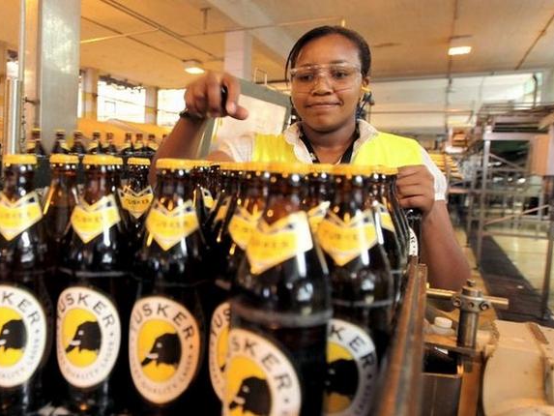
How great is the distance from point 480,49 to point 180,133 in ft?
28.1

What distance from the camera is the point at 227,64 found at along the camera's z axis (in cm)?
679

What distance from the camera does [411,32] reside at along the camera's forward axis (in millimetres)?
7389

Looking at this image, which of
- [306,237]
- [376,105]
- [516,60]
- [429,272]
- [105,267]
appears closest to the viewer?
[306,237]

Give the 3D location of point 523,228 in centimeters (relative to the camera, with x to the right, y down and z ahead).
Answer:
(531, 45, 1007)

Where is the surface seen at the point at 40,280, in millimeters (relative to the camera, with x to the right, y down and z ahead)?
(-328, 100, 599)

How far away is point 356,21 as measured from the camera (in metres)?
6.87

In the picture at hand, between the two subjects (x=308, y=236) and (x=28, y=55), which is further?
(x=28, y=55)

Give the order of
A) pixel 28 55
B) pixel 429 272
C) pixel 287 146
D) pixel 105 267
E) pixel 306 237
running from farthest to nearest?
1. pixel 28 55
2. pixel 287 146
3. pixel 429 272
4. pixel 105 267
5. pixel 306 237

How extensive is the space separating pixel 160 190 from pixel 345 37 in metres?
1.14

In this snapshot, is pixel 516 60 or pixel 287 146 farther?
pixel 516 60

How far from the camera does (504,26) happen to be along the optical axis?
7.08 meters

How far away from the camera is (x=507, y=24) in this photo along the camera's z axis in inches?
275

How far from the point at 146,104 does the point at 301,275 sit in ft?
44.5

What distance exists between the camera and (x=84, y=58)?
9.47 metres

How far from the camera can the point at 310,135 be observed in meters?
1.70

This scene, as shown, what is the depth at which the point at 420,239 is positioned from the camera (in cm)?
136

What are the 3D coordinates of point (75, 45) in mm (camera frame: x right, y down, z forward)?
(-1642, -1322, 3548)

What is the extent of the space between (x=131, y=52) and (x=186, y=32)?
2.07 metres

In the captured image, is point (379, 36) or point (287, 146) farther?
point (379, 36)

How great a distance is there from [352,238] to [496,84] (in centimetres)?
1296

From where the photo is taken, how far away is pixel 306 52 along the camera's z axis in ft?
5.02

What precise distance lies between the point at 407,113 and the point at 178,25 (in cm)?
731
